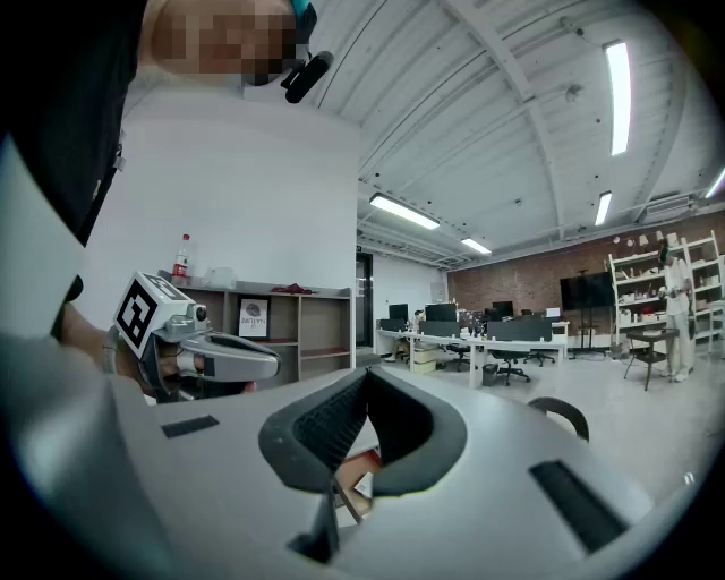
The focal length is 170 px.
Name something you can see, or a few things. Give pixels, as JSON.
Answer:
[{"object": "drawer", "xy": [354, 472]}]

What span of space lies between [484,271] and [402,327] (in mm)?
3462

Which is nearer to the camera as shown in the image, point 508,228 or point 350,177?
point 350,177

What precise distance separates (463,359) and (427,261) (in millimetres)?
2948

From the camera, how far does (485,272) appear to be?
474.9cm

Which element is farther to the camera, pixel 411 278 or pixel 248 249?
pixel 411 278

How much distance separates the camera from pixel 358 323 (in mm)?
4295

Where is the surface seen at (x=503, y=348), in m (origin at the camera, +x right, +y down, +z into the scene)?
(1.724, 0.773, 1.741)

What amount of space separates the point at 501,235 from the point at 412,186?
2.85 metres

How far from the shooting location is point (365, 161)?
72.00 inches

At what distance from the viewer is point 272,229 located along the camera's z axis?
851mm

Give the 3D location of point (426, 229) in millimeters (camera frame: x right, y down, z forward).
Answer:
(1336, -1257, 3551)

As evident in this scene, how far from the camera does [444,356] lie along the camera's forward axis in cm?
400.7

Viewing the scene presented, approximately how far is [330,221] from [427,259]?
4.53 metres

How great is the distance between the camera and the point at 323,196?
103.2 centimetres

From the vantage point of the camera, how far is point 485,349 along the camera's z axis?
7.917ft

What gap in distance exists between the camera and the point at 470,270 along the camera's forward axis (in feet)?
17.03

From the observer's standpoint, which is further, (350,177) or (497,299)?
(497,299)
